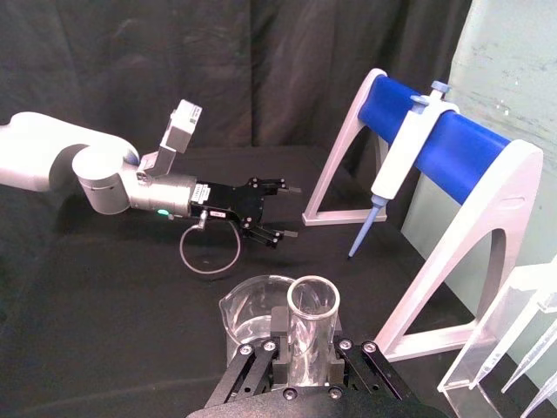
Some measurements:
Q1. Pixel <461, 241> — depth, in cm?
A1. 31.6

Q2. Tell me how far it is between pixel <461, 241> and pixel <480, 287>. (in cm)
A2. 64.1

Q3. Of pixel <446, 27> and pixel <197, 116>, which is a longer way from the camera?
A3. pixel <446, 27>

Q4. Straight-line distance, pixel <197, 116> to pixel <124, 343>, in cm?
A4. 27.8

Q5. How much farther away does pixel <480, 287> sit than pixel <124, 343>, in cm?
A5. 43.6

